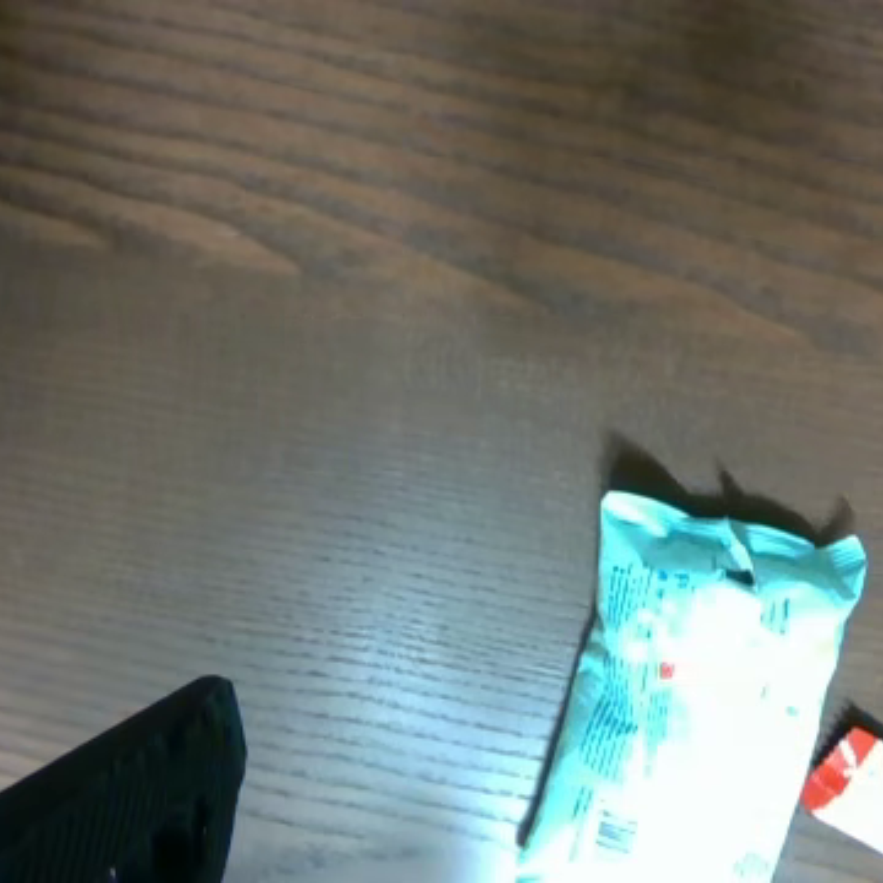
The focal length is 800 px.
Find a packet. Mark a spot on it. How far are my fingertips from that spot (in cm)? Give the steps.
Where the fingertips would meet: at (557, 724), depth ≈ 9.5 cm
Packet: at (724, 599), depth ≈ 23.1 cm
Ahead = object depth - fingertip depth = 23.1 - 9.5 = 13.6 cm
Right of the fingertips ≈ 4.7 cm
Down from the fingertips ≈ 1.2 cm
Straight-line distance = √(ahead² + right² + down²) = √(13.6² + 4.7² + 1.2²) = 14.4 cm
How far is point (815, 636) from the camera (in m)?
0.23
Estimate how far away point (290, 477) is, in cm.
25.4
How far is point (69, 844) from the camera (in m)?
0.07
